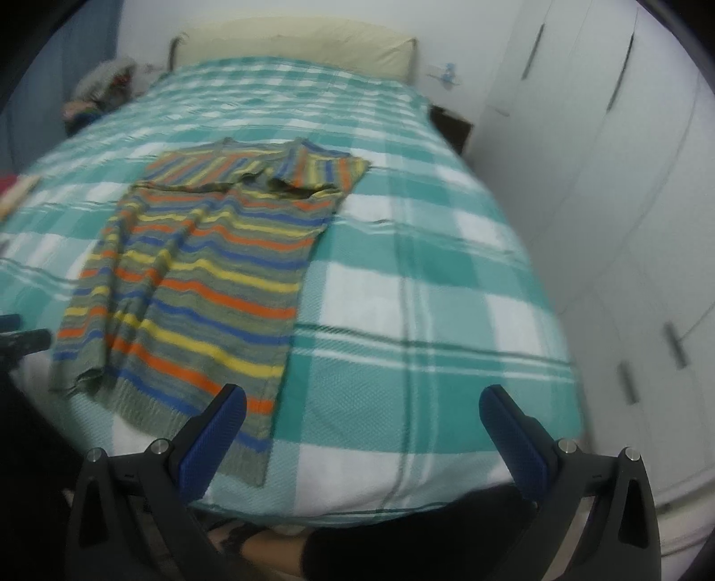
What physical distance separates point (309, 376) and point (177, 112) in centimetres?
108.3

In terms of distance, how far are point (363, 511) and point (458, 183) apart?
20.51 inches

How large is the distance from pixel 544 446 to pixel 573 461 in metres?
0.01

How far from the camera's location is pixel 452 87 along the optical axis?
140.1cm

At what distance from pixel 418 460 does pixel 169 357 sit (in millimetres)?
211

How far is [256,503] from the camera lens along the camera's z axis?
0.16 metres

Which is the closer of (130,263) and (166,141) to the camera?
(130,263)

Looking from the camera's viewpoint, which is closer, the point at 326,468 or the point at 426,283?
the point at 326,468

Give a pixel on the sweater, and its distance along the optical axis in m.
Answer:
(210, 277), 0.224 m

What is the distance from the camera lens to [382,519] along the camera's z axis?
19.4 centimetres

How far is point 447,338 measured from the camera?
247mm

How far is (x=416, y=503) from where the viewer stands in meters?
0.19

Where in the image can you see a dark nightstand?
[452,125]

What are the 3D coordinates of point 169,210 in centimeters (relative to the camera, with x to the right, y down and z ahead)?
(-25.5, -12.8, 28.5)

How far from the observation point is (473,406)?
0.21 m

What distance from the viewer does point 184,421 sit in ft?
0.52

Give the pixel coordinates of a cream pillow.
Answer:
[295,45]

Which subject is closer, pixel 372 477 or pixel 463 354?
pixel 372 477

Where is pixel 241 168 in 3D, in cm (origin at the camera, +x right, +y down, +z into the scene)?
(-18.9, -21.9, 36.6)

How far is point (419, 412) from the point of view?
204mm
